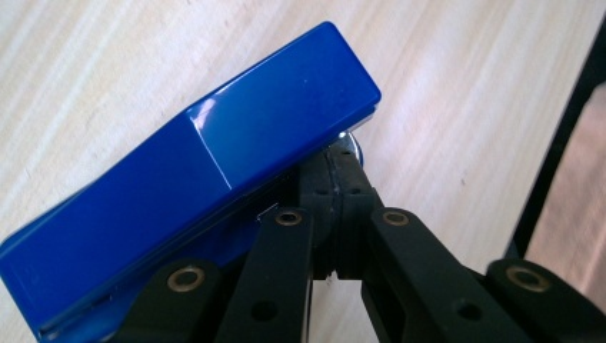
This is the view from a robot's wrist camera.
**Question:** what is distance of point (205, 62) to the camera
Roughly is fine.
**Answer:** 13 centimetres.

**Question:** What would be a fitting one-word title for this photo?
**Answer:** Stapler

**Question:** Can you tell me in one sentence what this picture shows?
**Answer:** A black robotic gripper is positioned at a shiny blue object that looks like a stapler, lying on a light wood-grain surface.

**Question:** Need to know if point (237, 183) is further from the camera than point (443, 45).
**Answer:** Nope.

**Question:** Compare the depth of point (528, 27) and the stapler seen at (193, 193). Which is farther?
**Answer:** Point (528, 27).

**Question:** What is the true 3D distance from point (443, 45) to the stapler seen at (193, 193)? Roughly is fine.
**Answer:** 13 centimetres.

